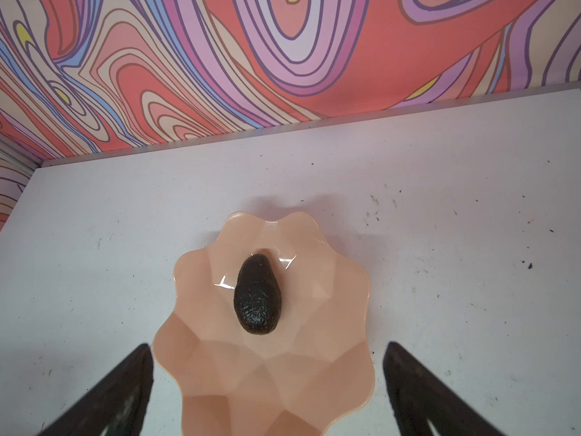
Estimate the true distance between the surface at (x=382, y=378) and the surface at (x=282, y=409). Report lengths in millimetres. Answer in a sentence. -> The direct distance between the surface at (x=382, y=378) and the surface at (x=282, y=409) works out to 115 millimetres.
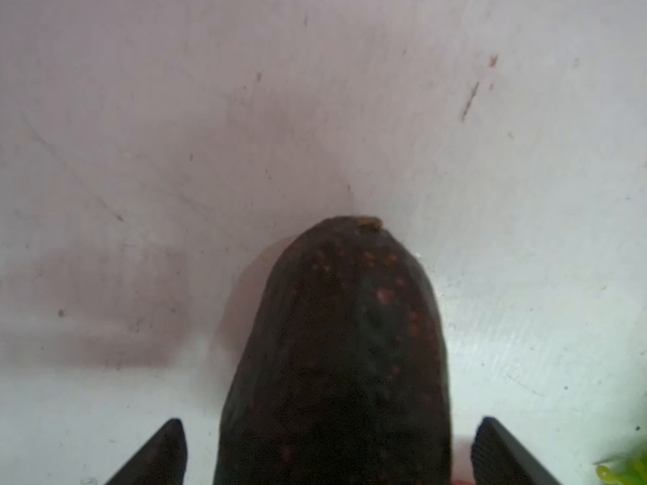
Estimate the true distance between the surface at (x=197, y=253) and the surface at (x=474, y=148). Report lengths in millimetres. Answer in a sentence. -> The direct distance between the surface at (x=197, y=253) and the surface at (x=474, y=148) works out to 83 millimetres.
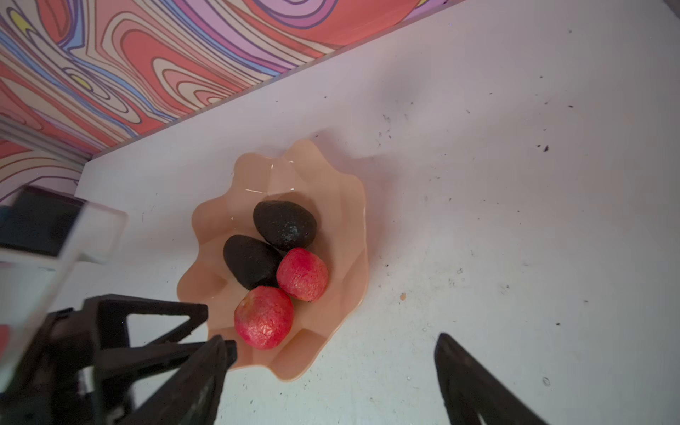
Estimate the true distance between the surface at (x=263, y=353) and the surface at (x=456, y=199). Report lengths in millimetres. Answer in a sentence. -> The direct distance between the surface at (x=263, y=353) and the surface at (x=456, y=199) works out to 264 millimetres.
